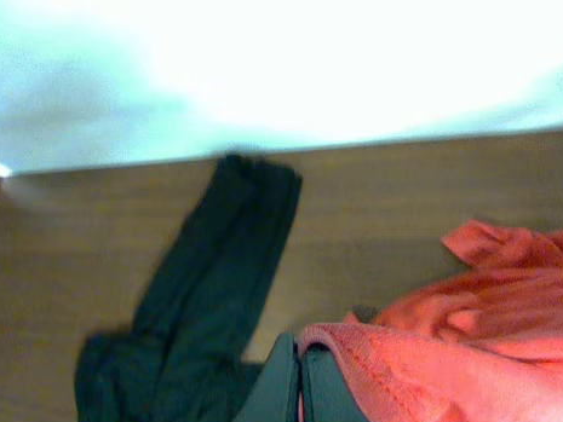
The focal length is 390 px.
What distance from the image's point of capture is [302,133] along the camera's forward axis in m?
0.561

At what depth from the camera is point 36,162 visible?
2.243 feet

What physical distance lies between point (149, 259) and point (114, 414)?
202 mm

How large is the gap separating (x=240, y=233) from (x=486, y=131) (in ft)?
1.206

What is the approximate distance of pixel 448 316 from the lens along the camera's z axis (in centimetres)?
40.4

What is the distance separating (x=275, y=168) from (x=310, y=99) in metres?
0.123

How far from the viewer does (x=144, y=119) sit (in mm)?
551

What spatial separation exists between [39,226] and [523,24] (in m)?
0.721

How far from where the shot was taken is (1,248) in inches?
25.81

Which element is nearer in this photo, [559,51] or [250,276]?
[559,51]

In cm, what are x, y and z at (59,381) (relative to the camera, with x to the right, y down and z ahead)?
(-29.6, 22.9, 53.9)

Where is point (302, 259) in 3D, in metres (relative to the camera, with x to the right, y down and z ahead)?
(0.028, 0.065, 0.525)

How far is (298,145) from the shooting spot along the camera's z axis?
0.592 m

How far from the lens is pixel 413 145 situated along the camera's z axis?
0.551m

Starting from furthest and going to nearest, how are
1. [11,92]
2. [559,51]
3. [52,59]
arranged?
[11,92] > [52,59] > [559,51]

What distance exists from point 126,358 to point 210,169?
11.36 inches

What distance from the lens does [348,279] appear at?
19.65 inches

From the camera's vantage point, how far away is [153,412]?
1.545 feet

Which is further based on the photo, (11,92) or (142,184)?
(142,184)

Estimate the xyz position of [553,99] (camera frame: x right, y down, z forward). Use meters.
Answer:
(0.335, -0.137, 0.461)

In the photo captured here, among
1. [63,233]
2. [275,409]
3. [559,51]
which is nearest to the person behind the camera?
[275,409]

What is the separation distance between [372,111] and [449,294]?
0.810 feet

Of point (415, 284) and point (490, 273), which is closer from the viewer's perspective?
point (490, 273)
